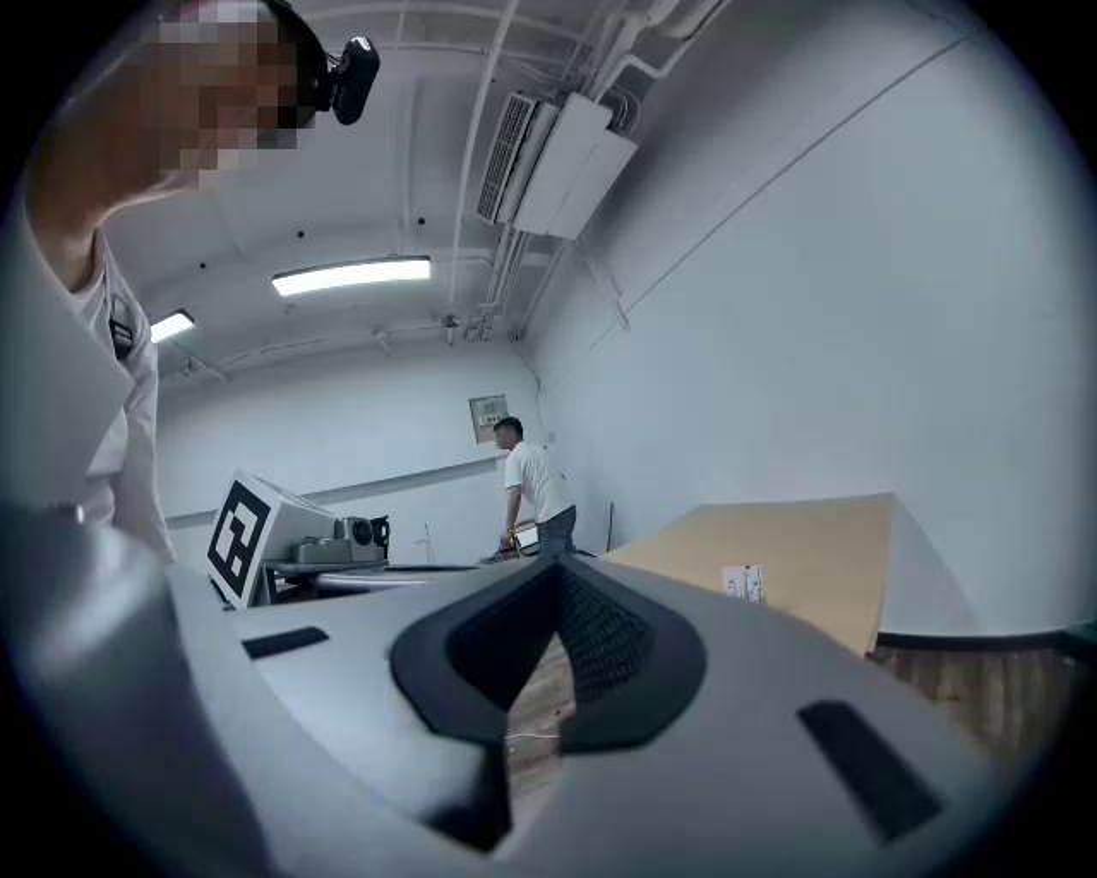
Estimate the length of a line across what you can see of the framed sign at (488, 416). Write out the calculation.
True size ≈ 49.3 cm
Endpoints: (487, 396), (491, 437)
Size in the image = √((491 − 487)² + (437 − 396)²) = 41 px
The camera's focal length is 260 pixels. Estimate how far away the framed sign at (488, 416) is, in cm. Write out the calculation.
Depth = focal length × true size ÷ size in the image = 260 × 49.3 ÷ 41 = 312.6 cm
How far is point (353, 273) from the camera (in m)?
1.37
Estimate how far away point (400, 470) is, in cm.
254.7
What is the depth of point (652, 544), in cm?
104.5
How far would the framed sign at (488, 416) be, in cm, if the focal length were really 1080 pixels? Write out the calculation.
Depth = focal length × true size ÷ size in the image = 1080 × 49.3 ÷ 41 = 1298.6 cm
